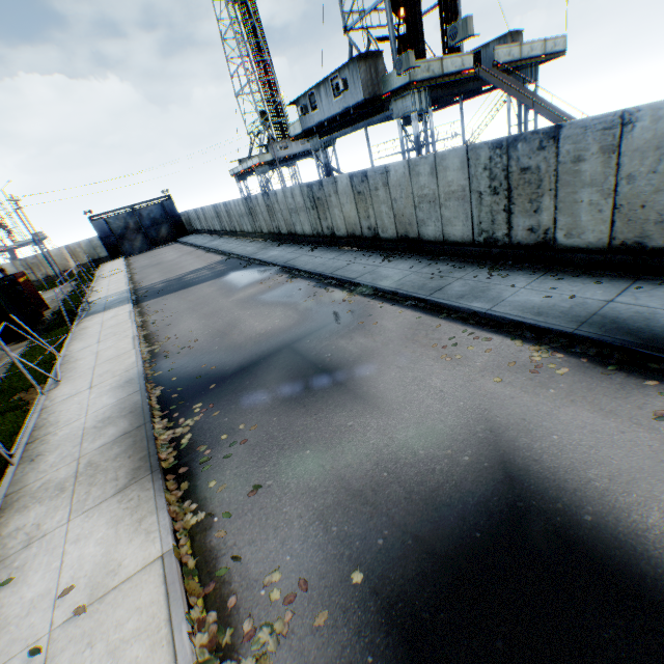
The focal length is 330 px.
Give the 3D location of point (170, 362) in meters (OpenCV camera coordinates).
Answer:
(-5.19, 0.98, 10.67)

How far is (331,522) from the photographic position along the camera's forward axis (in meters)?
4.51

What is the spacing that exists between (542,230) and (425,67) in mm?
12057

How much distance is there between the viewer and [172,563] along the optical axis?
172 inches

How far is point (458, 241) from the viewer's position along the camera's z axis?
448 inches

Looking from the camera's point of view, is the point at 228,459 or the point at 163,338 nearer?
the point at 228,459

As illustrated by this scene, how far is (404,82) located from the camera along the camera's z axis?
15.8 meters

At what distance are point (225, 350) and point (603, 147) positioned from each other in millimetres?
10743

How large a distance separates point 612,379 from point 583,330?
50.2 inches

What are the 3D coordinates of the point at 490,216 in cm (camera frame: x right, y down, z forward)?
(476, -348, 999)

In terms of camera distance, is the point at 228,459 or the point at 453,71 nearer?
the point at 228,459

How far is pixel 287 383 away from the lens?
308 inches

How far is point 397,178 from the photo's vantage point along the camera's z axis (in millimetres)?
12375

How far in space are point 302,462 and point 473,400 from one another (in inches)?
123

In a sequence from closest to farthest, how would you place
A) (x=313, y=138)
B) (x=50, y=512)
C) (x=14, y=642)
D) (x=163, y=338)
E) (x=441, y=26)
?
(x=14, y=642), (x=50, y=512), (x=163, y=338), (x=441, y=26), (x=313, y=138)

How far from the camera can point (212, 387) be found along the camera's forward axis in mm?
8570

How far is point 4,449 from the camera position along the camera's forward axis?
7316mm

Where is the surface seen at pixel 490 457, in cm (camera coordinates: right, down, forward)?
(227, 179, 475)

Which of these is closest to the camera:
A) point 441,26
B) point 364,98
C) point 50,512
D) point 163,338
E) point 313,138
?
point 50,512

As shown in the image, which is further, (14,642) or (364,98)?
(364,98)

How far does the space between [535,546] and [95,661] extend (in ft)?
16.3

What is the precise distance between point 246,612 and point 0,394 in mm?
13295

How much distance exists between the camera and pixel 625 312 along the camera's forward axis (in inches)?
257
